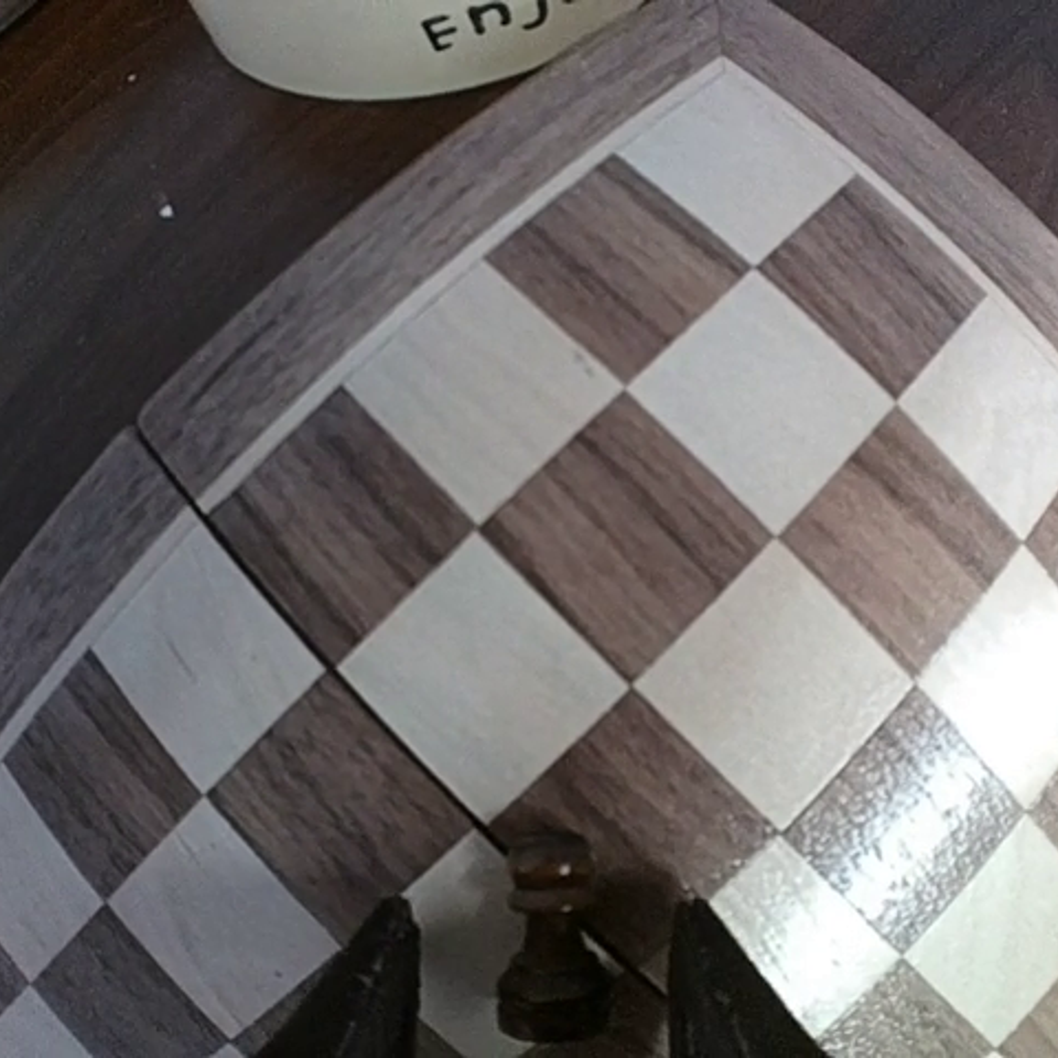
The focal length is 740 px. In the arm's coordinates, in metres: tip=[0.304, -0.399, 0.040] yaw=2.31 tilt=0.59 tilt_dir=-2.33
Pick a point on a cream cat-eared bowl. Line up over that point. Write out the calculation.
Cream cat-eared bowl: pixel (338, 49)
Going straight down, the gripper lands at: (546, 935)
Offset right in the image ≈ -0.045 m
Offset up in the image ≈ 0.159 m
Image right, in the arm's axes = (cos(yaw), sin(yaw)) = (cos(2.31), sin(2.31)) = (-0.674, 0.739)
Image up, in the arm's axes = (-sin(yaw), cos(yaw)) = (-0.739, -0.674)
Move = offset right * image right + offset up * image up = -0.045 * (-0.674, 0.739) + 0.159 * (-0.739, -0.674) = (-0.087, -0.140) m
Goal = tip + move = (0.304, -0.399) + (-0.087, -0.140) = (0.217, -0.539) m
Distance to move = sqrt((-0.087)^2 + (-0.140)^2) = 0.165 m
Lined up to begin with (within 0.02 m)? 0.165 >= 0.02, so no
